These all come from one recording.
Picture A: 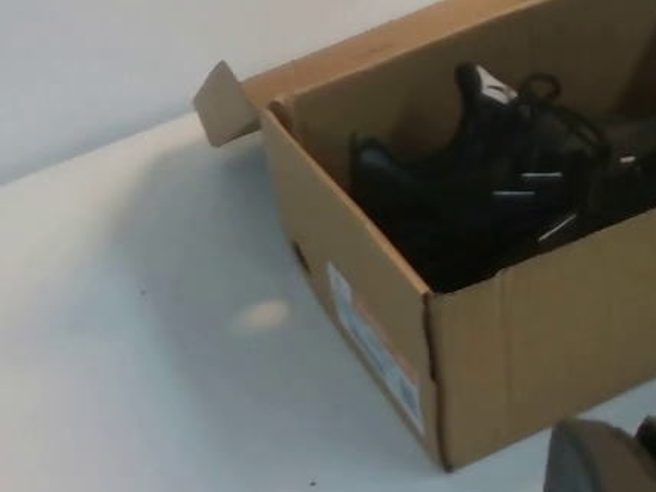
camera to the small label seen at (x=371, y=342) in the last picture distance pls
About 51 cm
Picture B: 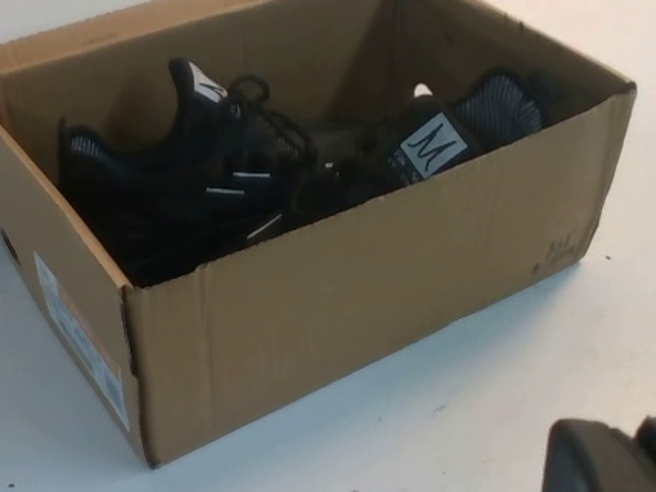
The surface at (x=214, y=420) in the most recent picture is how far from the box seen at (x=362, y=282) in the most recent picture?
About 10 cm
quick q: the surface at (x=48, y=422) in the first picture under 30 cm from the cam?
No
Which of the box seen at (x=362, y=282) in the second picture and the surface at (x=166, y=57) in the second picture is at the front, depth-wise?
The box seen at (x=362, y=282) in the second picture
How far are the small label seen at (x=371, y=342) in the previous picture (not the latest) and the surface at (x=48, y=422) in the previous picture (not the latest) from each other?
About 21 cm
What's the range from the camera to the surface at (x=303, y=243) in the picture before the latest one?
About 57 cm
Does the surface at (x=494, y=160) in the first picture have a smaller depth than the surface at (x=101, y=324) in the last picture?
No
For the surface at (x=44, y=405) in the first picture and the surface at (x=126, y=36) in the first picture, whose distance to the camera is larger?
The surface at (x=126, y=36) in the first picture
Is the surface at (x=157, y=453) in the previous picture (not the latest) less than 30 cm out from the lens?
No
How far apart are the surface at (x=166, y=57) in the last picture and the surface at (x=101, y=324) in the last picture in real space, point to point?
About 21 cm
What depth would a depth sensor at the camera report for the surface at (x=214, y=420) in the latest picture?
About 47 cm
